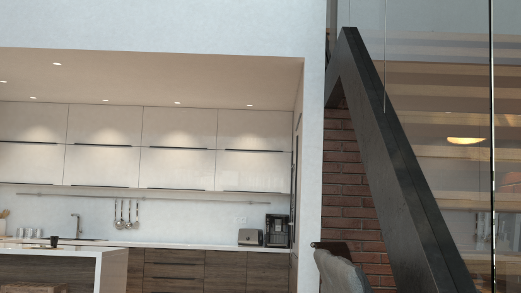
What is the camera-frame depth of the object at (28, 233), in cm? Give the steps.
Edge pixels: (15, 233), (42, 233)
Real size parallel to the image plane ≈ 30.5 cm
Apparent size = 42 − 15 = 27 px
Focal length ≈ 560 px
Distance from the camera = focal length × real size / apparent size = 560 × 30.5 / 27 = 632.6 cm
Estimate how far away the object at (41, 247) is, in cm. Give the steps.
Edge pixels: (30, 247), (53, 247)
Real size parallel to the image plane ≈ 17.2 cm
Apparent size = 53 − 30 = 23 px
Distance from the camera = focal length × real size / apparent size = 560 × 17.2 / 23 = 418.8 cm
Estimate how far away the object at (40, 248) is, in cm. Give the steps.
Edge pixels: (22, 247), (62, 248)
Real size parallel to the image plane ≈ 31.2 cm
Apparent size = √((62 − 22)² + (248 − 247)²) = 40 px
Distance from the camera = focal length × real size / apparent size = 560 × 31.2 / 40 = 436.8 cm
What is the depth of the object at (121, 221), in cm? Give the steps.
Edge pixels: (130, 199), (130, 229)
Real size parallel to the image plane ≈ 34.8 cm
Apparent size = 229 − 199 = 30 px
Distance from the camera = focal length × real size / apparent size = 560 × 34.8 / 30 = 649.6 cm
